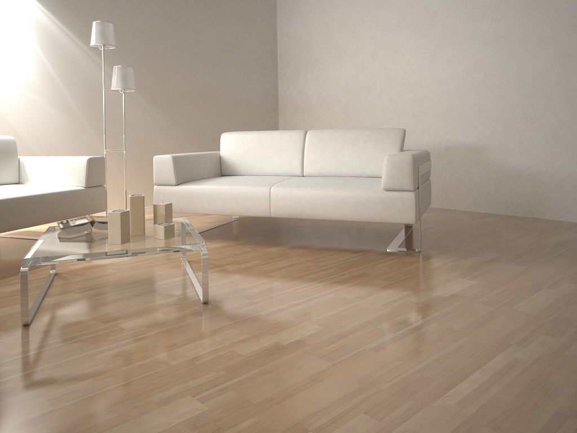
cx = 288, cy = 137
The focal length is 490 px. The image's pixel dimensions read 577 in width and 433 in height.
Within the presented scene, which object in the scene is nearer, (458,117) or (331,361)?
(331,361)

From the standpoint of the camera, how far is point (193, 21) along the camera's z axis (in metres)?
5.33

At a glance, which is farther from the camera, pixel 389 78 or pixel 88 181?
pixel 389 78

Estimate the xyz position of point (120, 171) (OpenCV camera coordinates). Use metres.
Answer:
(-1.62, 0.33, 4.75)

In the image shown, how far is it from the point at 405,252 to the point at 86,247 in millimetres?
1766

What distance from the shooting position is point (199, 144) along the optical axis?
17.6 feet

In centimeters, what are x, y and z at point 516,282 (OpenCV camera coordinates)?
(106, 67, 228)

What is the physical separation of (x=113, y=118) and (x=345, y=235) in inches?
102

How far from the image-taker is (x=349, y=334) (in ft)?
5.64

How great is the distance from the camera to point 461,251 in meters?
2.90

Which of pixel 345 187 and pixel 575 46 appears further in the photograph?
pixel 575 46

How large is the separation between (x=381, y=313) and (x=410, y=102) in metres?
3.17

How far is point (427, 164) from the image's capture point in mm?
3317

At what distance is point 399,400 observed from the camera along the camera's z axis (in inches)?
50.8

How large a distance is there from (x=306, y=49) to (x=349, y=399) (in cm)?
483

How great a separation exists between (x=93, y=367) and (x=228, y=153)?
246 cm

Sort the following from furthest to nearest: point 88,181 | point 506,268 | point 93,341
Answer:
point 88,181
point 506,268
point 93,341

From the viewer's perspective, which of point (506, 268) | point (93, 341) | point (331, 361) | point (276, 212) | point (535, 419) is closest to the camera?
point (535, 419)

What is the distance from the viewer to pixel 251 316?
1.91 m

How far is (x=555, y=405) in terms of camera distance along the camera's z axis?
1251 millimetres

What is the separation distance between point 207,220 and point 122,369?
2.67 metres

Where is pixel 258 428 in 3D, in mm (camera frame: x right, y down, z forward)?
(-71, 693, 1177)

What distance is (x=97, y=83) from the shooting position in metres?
4.61
